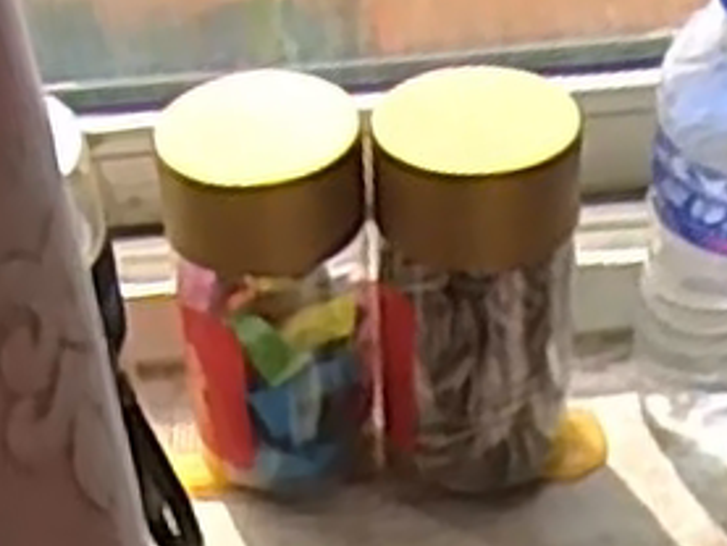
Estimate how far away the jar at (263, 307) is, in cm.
66.3
